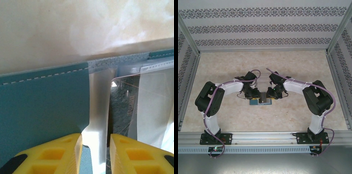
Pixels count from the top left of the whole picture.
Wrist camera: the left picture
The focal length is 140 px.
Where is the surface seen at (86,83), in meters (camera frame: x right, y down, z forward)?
(0.000, -0.002, 0.079)

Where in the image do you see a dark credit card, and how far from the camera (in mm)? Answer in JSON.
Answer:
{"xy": [123, 105], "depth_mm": 90}

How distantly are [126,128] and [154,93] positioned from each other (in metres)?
0.032

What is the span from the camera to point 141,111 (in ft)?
0.327

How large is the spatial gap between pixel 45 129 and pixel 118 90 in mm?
47

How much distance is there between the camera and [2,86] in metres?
0.062

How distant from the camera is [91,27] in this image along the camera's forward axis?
0.231ft

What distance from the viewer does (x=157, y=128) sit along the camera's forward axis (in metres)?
0.117

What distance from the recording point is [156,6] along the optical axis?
8.0cm

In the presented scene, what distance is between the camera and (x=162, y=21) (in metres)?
0.085

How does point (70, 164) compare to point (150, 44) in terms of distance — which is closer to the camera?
point (70, 164)

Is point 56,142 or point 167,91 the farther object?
point 167,91

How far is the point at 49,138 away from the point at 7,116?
2.6cm

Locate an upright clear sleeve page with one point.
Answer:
(98, 94)

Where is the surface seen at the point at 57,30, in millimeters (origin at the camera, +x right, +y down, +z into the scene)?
(-13, -25, 65)

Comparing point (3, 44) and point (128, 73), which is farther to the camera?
point (128, 73)

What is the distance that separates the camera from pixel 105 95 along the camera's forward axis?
0.286 feet

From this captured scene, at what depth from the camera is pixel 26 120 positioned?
7.1 cm

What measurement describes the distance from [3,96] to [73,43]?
1.55 inches
